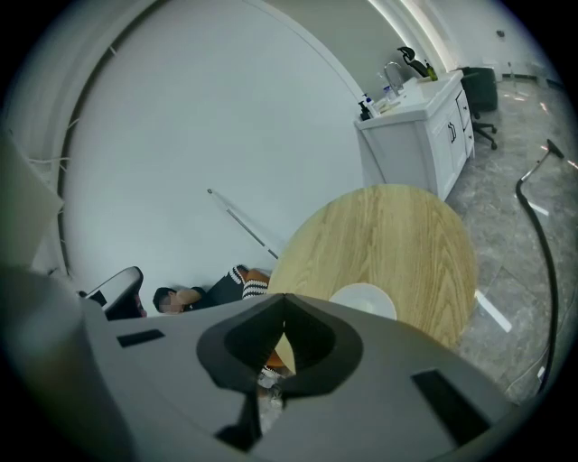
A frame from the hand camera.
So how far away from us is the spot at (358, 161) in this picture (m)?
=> 0.851
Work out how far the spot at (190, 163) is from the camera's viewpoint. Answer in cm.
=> 66.1
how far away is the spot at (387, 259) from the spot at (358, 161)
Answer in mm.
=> 860
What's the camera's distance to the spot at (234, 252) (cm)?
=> 97.4
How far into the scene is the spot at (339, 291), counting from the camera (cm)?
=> 28.8
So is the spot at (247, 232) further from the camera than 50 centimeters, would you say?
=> Yes
